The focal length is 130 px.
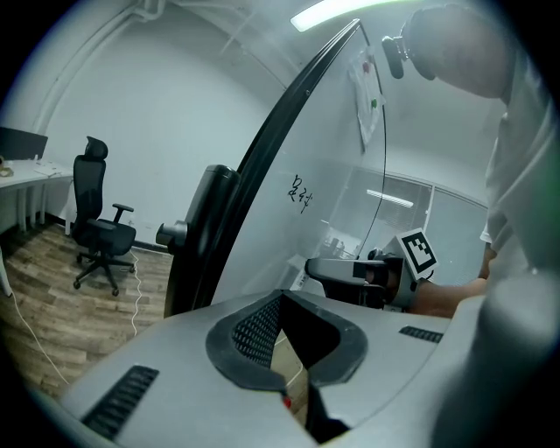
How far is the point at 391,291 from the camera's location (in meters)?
0.128

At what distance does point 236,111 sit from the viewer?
1528 mm

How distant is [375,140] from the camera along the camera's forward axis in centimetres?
33.4

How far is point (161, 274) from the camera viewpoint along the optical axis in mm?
1235

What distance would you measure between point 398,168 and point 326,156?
215.9cm

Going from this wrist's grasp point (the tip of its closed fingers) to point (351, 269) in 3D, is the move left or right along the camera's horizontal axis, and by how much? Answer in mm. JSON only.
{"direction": "right", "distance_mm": 84}

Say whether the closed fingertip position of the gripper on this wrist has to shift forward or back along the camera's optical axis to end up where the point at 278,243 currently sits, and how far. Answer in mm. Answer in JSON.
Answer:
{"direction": "forward", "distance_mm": 47}

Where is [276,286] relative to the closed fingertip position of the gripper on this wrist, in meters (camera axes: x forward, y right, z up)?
(0.082, -0.012, -0.041)

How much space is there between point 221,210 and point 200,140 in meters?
1.990

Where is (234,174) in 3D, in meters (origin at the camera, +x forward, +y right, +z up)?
(0.077, -0.028, 0.032)

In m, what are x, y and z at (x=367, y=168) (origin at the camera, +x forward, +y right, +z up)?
(0.340, 0.268, 0.172)

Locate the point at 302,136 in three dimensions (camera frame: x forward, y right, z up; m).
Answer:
(0.120, 0.023, 0.091)

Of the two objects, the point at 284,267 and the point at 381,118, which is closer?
the point at 284,267

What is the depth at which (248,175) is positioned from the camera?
0.096m

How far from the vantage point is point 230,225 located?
0.101 m

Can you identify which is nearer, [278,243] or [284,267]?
[278,243]

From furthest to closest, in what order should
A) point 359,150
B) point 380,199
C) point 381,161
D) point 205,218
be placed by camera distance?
point 380,199
point 381,161
point 359,150
point 205,218

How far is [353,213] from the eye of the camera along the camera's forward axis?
370 mm

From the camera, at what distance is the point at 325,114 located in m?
0.131

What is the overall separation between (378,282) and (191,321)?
20.0 cm

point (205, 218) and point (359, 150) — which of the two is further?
point (359, 150)

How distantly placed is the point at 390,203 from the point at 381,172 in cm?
123.1

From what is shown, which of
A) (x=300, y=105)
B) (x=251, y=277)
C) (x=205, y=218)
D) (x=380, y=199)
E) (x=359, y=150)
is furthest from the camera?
(x=380, y=199)

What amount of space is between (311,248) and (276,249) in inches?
3.78

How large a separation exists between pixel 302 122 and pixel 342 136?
4.18 inches

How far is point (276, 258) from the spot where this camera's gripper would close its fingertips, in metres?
0.056

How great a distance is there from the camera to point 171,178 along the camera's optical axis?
1353 millimetres
